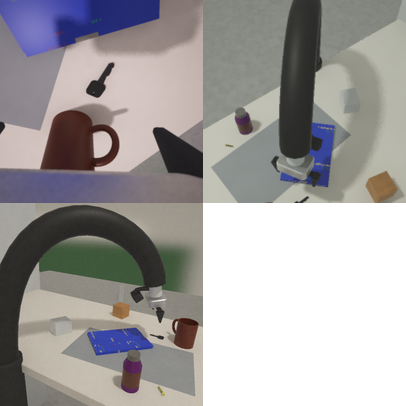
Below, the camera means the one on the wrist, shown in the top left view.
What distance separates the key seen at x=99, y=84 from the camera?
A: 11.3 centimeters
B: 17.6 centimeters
B: 17.6 centimeters

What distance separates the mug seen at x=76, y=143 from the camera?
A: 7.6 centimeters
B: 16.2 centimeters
B: 16.2 centimeters

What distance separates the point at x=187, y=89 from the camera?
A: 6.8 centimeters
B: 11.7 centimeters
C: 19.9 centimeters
C: 19.9 centimeters

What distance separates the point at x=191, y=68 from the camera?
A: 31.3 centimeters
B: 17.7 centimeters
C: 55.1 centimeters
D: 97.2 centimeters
B: 17.7 centimeters

